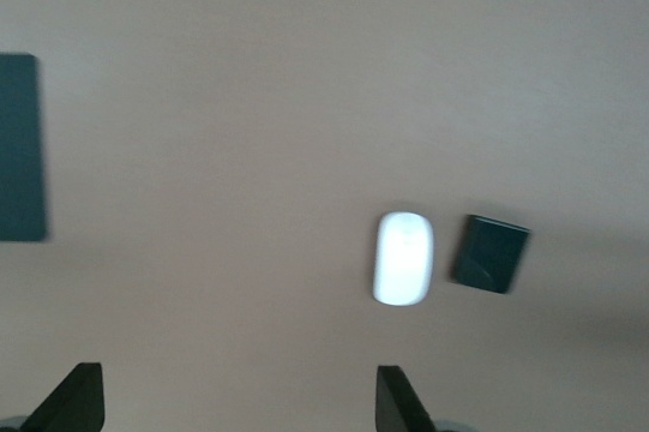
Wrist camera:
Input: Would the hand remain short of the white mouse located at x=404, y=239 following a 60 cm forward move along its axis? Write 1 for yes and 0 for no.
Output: 0
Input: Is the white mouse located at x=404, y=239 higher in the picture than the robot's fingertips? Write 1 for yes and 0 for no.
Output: 1
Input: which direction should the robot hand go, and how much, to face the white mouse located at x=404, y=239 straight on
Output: Right: 16.5 cm and up: 0.2 cm
